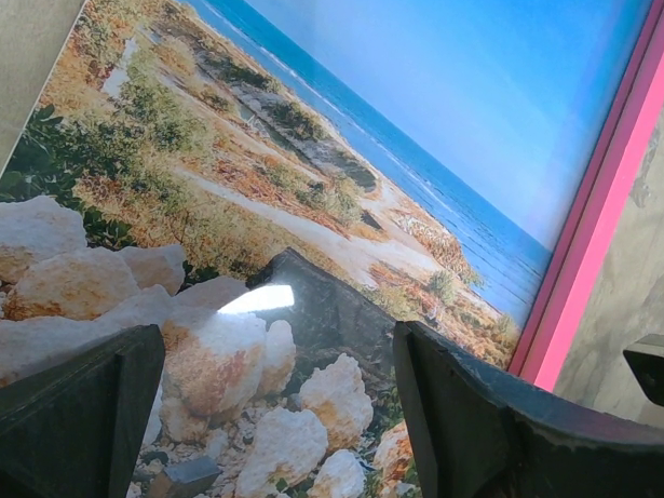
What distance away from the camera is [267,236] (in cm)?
16.4

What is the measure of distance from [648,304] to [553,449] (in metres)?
0.394

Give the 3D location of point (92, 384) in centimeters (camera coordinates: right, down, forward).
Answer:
(-5.3, 3.0, 9.8)

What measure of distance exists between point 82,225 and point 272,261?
64 millimetres

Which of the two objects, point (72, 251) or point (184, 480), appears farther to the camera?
point (184, 480)

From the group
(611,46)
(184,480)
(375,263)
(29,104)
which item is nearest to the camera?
(29,104)

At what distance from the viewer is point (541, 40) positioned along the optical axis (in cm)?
23.5

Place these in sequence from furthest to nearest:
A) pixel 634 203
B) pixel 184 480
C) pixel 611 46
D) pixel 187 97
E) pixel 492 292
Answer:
pixel 634 203 > pixel 611 46 > pixel 492 292 > pixel 184 480 > pixel 187 97

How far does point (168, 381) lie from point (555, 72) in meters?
0.236

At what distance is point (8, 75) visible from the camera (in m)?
0.114

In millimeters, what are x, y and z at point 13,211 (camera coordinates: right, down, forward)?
(-86, -10, 119)

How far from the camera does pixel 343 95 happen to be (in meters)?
0.174

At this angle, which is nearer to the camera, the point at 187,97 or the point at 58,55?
the point at 58,55

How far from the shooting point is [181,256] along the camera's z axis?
147 mm

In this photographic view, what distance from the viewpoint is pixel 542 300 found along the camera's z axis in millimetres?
270

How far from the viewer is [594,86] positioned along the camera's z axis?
26.9 centimetres

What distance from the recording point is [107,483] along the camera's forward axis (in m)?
0.106

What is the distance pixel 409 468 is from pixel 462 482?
6.01 inches

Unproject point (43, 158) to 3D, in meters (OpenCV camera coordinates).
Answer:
(-0.078, -0.025, 0.120)

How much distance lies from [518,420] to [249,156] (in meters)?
0.114

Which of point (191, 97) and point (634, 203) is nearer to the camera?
point (191, 97)

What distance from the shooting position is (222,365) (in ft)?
0.535

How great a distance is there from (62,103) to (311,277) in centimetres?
10.1
